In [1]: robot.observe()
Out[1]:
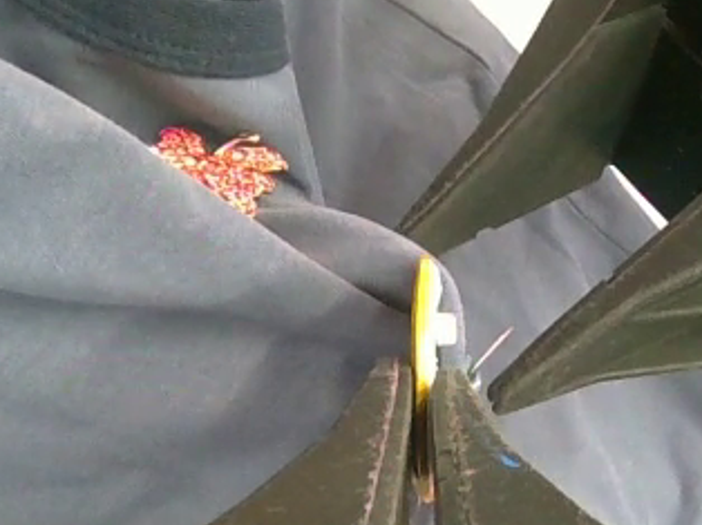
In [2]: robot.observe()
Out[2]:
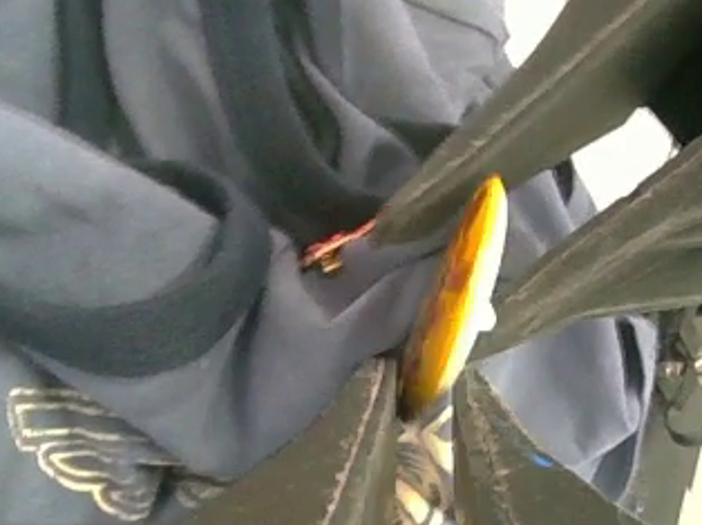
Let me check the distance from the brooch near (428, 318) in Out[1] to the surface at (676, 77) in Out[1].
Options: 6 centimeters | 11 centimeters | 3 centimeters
11 centimeters
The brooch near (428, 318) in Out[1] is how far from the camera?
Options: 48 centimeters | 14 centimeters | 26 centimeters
14 centimeters
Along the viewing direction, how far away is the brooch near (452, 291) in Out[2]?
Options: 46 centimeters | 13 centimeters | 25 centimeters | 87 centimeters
13 centimeters
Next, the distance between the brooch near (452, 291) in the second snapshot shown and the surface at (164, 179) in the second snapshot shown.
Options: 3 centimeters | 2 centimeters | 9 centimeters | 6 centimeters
9 centimeters
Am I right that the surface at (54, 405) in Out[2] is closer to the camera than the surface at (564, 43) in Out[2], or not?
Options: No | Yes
No
